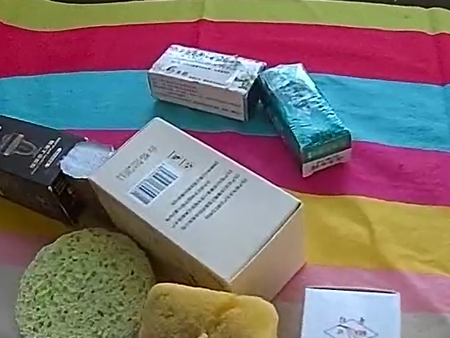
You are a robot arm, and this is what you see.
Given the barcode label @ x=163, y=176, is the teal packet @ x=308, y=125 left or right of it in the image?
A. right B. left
A. right
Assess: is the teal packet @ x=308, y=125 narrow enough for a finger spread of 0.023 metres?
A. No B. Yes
A. No
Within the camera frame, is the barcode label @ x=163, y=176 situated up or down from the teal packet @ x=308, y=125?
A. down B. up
A. down
